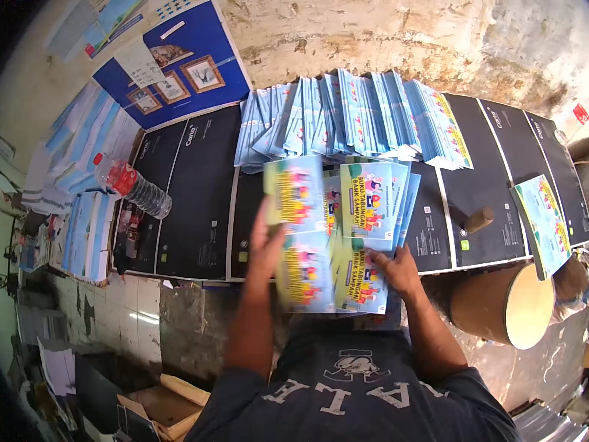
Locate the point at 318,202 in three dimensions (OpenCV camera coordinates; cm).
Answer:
(4.6, -3.5, 42.8)

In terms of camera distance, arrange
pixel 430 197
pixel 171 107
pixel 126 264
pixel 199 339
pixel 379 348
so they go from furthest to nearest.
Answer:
pixel 199 339
pixel 171 107
pixel 126 264
pixel 430 197
pixel 379 348

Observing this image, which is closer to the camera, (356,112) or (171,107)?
(356,112)

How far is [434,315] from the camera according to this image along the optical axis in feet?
1.074

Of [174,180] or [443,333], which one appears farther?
[174,180]

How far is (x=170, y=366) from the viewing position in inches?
51.93

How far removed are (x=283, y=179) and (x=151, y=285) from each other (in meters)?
1.637

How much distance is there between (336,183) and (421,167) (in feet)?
0.836

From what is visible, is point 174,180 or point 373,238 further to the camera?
point 174,180

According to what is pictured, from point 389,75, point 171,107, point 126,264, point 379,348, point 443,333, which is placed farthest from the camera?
point 171,107

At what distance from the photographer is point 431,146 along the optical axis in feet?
1.587

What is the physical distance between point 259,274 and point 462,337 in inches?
51.21

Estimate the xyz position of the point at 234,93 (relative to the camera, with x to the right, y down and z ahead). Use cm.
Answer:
(-22.7, -46.1, 71.5)

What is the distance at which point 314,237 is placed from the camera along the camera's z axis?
0.417 m

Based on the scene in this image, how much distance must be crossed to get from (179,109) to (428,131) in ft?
2.911

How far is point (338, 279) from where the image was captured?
46.1cm

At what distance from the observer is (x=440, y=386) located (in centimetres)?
22.5

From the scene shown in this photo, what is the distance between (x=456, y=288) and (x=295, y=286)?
108.2 cm

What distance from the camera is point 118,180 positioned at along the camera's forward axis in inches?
17.66

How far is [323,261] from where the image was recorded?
0.407 m

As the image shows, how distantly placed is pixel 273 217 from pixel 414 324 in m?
0.336

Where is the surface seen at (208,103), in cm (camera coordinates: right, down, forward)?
(-34.2, -44.8, 74.8)

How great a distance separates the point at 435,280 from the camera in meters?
1.077
